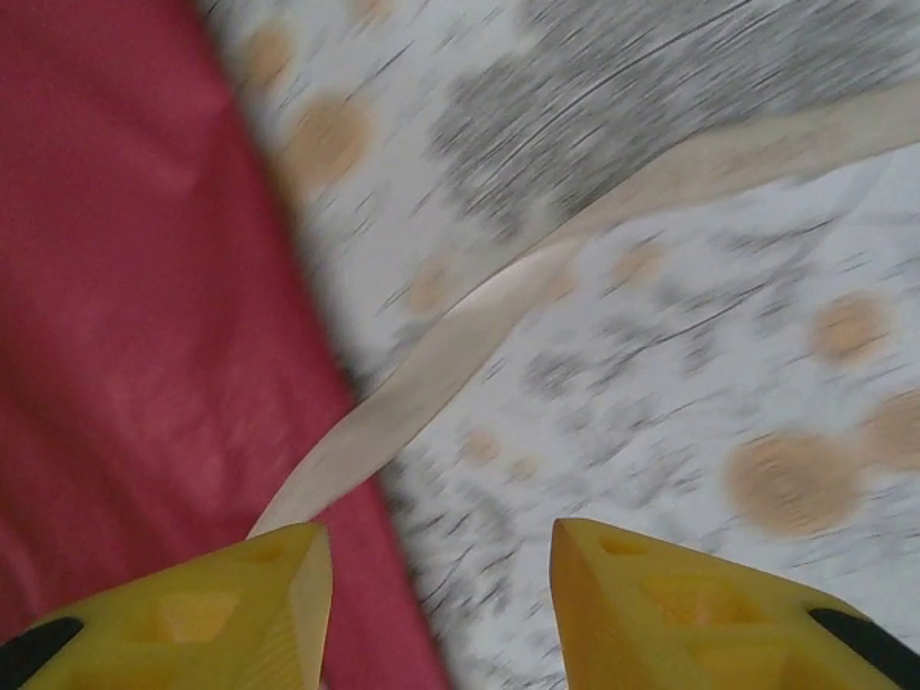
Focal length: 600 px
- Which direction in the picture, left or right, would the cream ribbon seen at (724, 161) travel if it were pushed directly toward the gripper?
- Left.
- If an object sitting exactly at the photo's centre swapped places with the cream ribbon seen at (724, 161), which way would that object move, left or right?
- Right.
